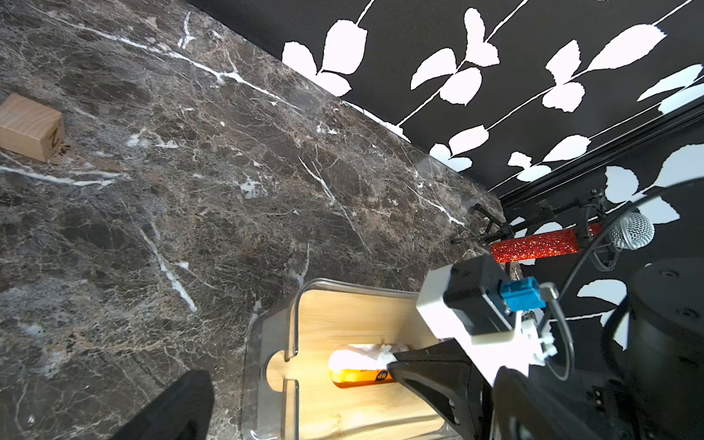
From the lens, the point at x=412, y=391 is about 26 centimeters away.
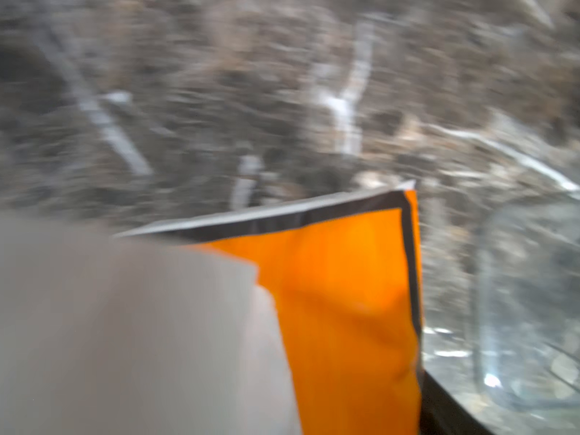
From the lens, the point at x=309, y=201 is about 14 centimeters away.
